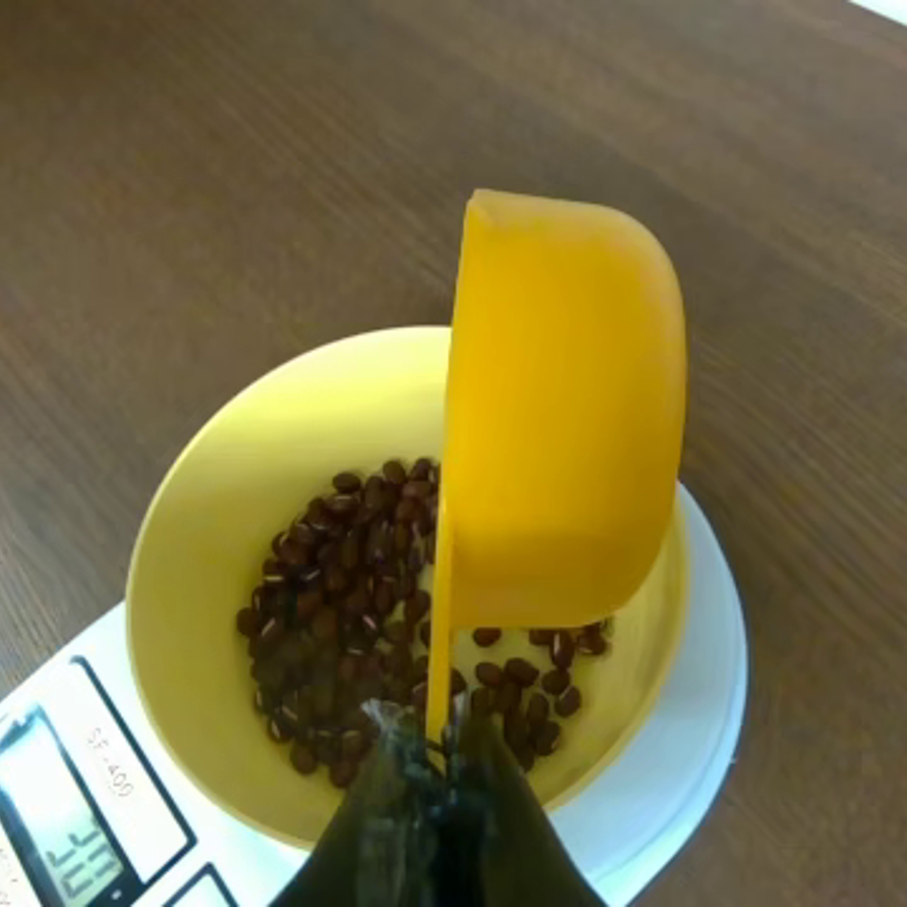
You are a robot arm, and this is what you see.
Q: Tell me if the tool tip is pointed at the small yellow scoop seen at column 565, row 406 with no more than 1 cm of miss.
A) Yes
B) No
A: B
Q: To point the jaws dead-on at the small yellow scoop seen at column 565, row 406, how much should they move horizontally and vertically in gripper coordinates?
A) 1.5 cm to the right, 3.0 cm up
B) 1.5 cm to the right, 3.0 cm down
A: A
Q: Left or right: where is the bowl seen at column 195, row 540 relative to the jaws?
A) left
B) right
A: A
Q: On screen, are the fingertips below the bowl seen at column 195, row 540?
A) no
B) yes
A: B
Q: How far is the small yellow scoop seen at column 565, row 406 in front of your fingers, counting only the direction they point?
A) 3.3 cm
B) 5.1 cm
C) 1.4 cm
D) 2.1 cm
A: A
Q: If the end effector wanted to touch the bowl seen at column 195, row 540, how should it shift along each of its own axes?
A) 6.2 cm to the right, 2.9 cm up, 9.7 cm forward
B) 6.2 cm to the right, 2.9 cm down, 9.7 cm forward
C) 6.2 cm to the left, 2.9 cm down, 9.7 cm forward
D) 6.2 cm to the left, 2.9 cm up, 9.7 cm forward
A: C
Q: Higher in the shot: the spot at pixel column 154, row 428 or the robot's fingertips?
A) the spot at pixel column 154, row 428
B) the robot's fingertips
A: A
